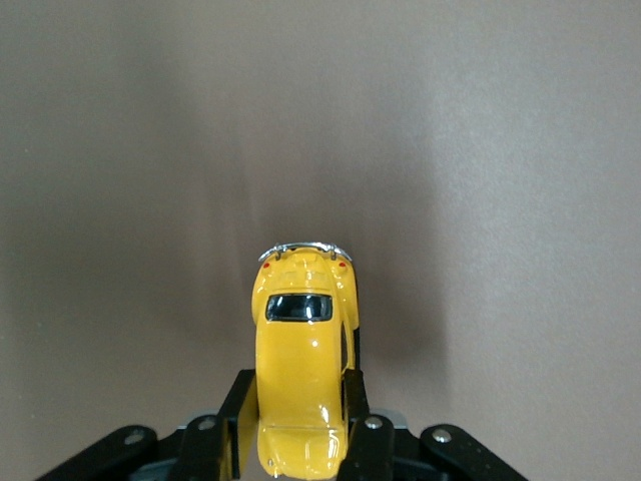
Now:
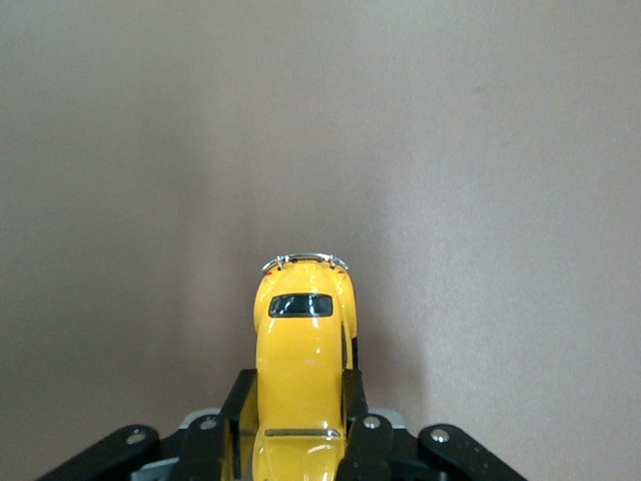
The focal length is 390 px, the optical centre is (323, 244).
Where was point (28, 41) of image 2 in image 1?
out of view
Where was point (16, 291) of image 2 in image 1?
[32, 103]
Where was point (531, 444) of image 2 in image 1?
[581, 193]
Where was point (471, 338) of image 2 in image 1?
[514, 84]
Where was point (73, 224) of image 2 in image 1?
[72, 23]
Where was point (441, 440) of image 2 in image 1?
on the gripper
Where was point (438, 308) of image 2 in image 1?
[475, 55]
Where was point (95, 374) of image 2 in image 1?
[123, 176]
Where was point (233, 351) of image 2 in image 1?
[255, 133]
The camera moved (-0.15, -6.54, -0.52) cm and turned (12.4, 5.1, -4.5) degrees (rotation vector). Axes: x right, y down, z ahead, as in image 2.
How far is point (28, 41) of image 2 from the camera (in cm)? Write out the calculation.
In image 1: out of view, so can't triangulate
Depth: about 21.5 cm
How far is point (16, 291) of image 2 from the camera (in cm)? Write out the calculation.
In image 1: (32, 103)
Lens distortion: small
Corrected for the turn = (32, 103) rotated by (-12.4, -5.1, 4.5) degrees = (3, 163)
Disparity in y = 163 - 291 = -128 px
Pixels from centre = 163 - 244 = -81 px
Depth = (focal length * move down - pixels from centre * move ahead) / disparity = (390 * (-6.54) - (-81) * (-0.52)) / (-128) = (-2550.6 - 42.12) / (-128) = -2592.72 / (-128) = 20.3 cm
